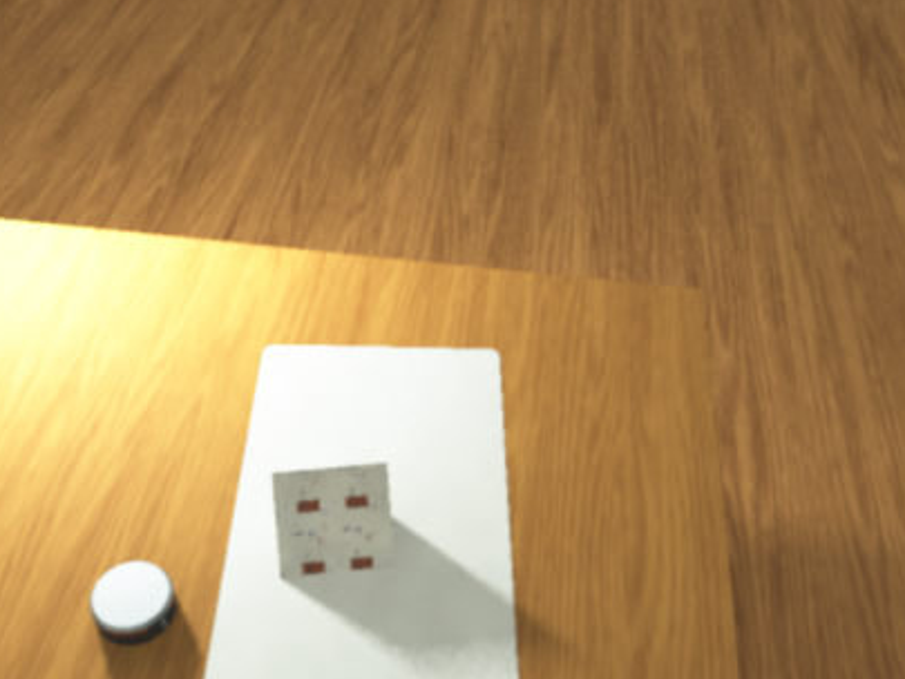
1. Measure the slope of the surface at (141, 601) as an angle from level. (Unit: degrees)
0
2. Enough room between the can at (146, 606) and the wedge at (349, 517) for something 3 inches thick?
Yes.
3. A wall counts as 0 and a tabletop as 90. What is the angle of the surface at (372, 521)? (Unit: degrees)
40
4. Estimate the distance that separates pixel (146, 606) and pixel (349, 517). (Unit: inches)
9
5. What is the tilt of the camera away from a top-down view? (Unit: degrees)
47
